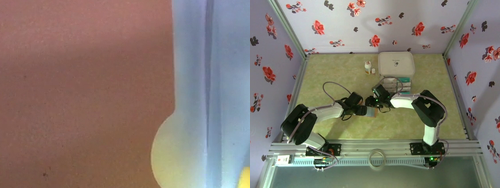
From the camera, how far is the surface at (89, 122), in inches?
3.2 inches.
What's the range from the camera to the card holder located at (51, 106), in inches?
3.1 inches.
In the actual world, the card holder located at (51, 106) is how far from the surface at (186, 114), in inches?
1.6 inches.
